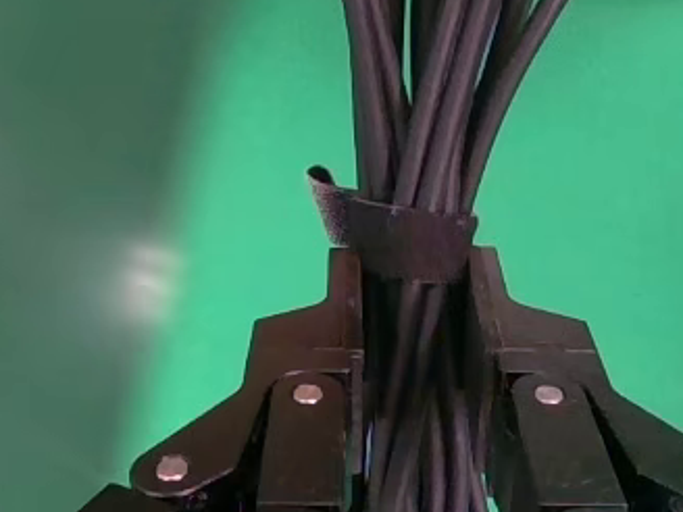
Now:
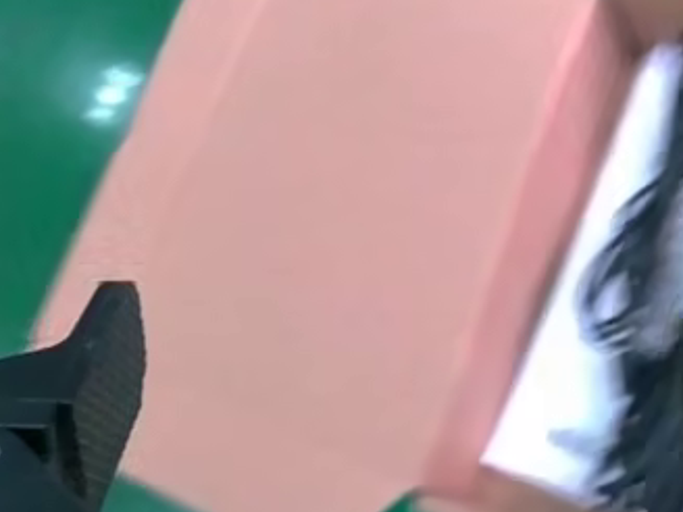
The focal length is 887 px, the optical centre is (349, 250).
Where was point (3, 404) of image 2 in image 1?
on the gripper
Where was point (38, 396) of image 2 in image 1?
on the gripper
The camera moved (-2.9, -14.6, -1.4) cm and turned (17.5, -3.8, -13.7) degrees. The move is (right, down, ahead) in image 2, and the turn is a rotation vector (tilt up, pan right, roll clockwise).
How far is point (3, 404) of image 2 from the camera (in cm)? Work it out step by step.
Same point in image 1: it moves with the camera, so can't triangulate
Estimated depth ≈ 11.9 cm
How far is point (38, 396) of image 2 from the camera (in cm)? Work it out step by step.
Same point in image 1: it moves with the camera, so can't triangulate
Estimated depth ≈ 12.1 cm
